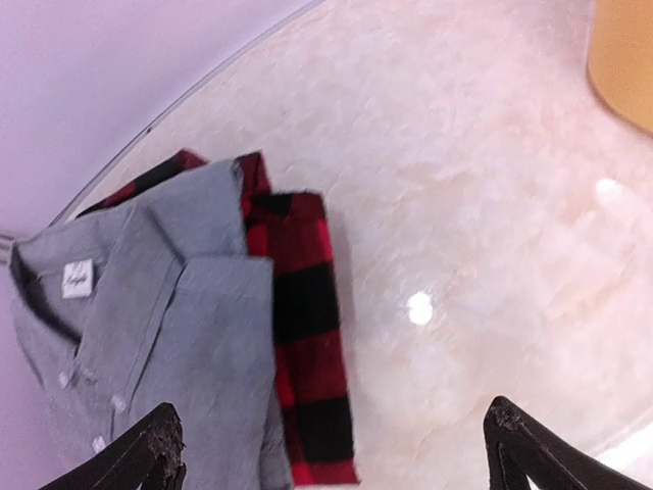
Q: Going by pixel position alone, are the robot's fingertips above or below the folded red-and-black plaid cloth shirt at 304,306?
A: The robot's fingertips appear below the folded red-and-black plaid cloth shirt at 304,306 in the picture.
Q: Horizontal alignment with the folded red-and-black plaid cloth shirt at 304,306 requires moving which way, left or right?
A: Left for the folded red-and-black plaid cloth shirt at 304,306.
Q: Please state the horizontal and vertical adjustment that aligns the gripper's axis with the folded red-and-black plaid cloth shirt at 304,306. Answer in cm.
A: To line the gripper up with the folded red-and-black plaid cloth shirt at 304,306 in its own frame, it should move 1.3 centimetres left and 3.2 centimetres down.
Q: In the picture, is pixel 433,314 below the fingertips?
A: No.
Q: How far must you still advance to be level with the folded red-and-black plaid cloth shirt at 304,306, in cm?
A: 10.3 centimetres forward.
